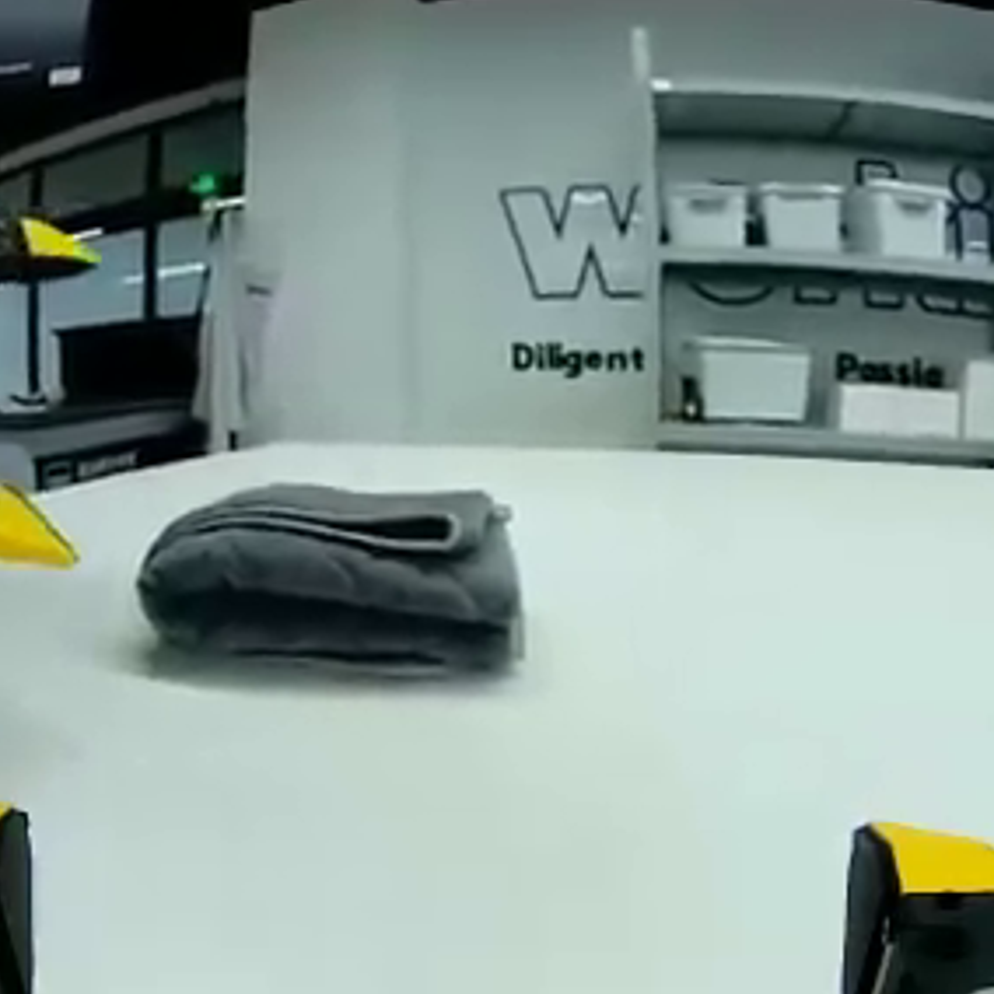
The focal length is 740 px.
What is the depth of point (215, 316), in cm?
273.1
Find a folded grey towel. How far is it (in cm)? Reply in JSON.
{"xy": [330, 575], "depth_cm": 31.8}
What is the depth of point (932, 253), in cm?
183.9
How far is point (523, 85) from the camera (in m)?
2.711
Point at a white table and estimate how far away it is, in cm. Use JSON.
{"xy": [663, 810], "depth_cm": 21.8}
